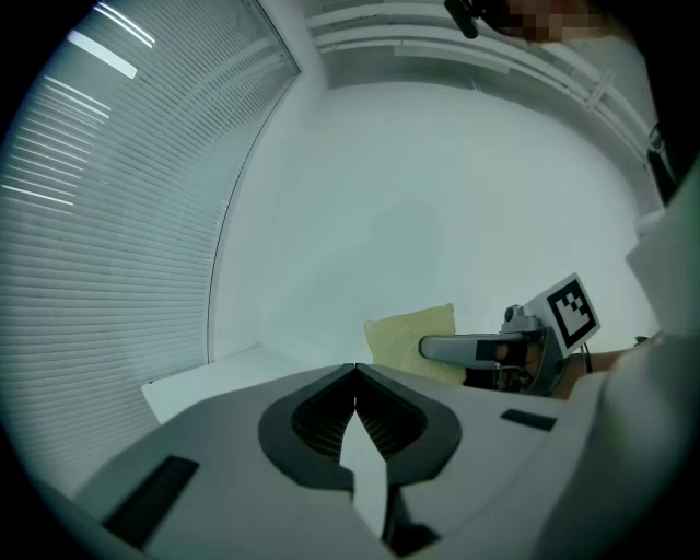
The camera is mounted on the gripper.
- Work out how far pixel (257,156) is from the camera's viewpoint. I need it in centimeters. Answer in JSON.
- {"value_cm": 59.1}
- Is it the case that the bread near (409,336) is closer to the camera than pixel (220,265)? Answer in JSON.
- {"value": true}
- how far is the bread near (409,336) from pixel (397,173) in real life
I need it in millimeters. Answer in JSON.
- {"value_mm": 742}
